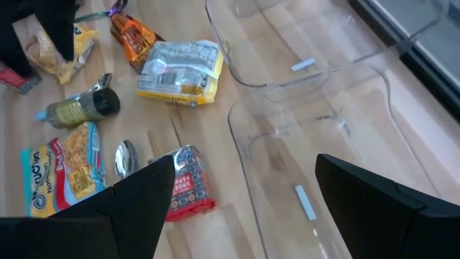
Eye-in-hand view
Query: If the black lid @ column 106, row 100 must end up exactly halfway across the photo, which way does it travel, right or left?
Result: Right.
Query: Which way should the camera turn, left or right, for the black lid to still be visible after whatever is at the centre of the current view has left the frame?
Result: Left.
